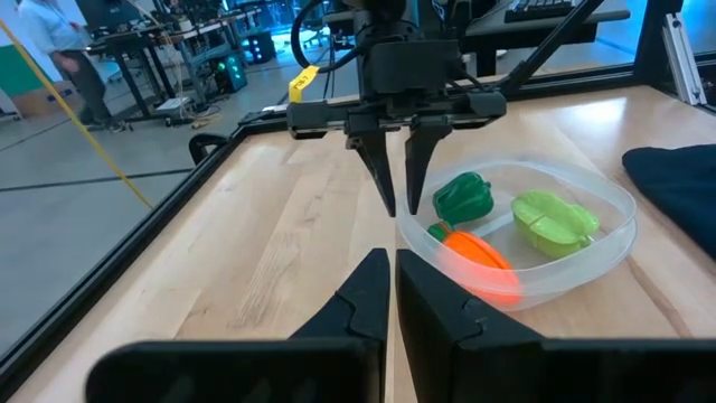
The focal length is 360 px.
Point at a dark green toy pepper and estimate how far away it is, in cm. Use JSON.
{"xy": [463, 203], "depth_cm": 34.7}
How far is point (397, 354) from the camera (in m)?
0.262
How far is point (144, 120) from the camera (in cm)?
383.2
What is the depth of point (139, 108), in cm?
379.4
